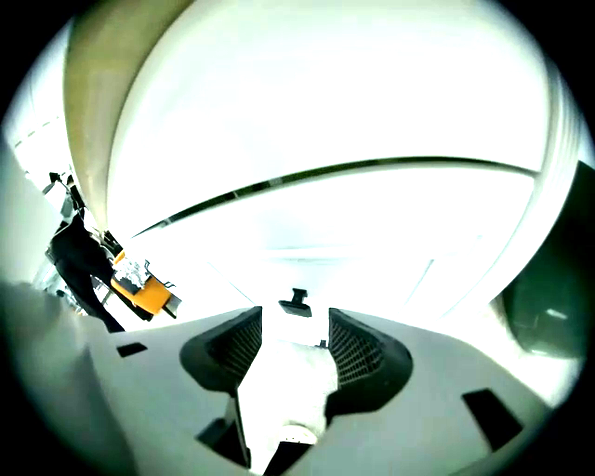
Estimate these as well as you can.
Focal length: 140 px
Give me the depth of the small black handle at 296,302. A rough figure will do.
I'd say 13 centimetres.
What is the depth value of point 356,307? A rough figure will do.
Roughly 13 centimetres.
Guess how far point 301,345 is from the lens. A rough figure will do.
52 centimetres, roughly.
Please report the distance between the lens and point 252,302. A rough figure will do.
Maybe 19 centimetres.
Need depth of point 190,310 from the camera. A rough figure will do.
Around 82 centimetres.
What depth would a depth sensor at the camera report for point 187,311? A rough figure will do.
Depth: 81 centimetres.
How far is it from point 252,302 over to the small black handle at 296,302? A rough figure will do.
It comes to 10 centimetres.
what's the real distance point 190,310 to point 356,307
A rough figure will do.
Estimated: 118 centimetres.
